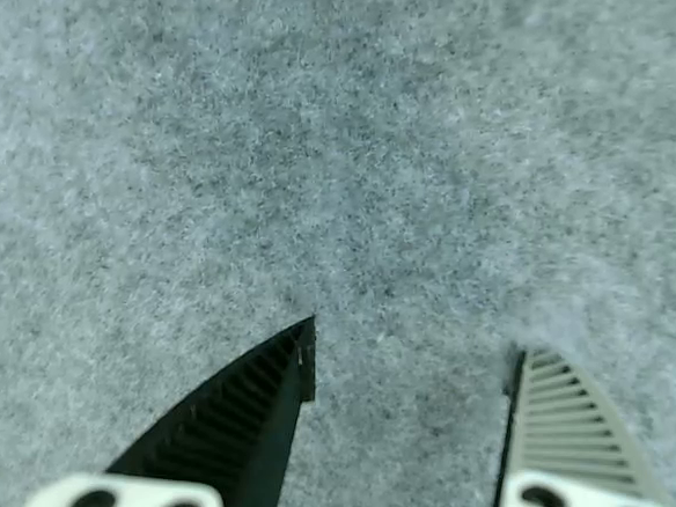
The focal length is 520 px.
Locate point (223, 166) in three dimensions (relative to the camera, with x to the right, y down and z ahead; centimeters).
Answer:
(-3.1, -2.4, 14.3)

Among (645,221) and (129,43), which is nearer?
(645,221)

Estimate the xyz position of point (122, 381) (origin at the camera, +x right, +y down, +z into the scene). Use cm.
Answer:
(-6.1, 3.6, 14.8)

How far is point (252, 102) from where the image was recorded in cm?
14.1

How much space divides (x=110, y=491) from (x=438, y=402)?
85mm

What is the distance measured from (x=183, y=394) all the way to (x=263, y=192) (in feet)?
0.20

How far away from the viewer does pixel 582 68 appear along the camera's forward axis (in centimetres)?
12.8

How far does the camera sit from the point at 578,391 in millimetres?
101

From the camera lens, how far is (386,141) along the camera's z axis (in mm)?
136

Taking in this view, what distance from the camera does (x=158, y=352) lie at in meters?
0.15

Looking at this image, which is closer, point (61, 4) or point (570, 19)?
point (570, 19)

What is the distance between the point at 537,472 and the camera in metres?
0.08

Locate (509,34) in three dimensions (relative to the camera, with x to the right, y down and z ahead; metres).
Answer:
(0.043, -0.054, 0.130)

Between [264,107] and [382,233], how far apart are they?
0.152 ft

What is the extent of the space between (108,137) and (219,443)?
0.10m

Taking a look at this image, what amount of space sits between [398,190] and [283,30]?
0.05 metres

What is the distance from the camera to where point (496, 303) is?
0.13 m

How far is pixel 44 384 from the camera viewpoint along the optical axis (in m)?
0.15

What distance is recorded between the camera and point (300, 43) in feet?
0.46

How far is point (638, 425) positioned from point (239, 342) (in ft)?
0.34
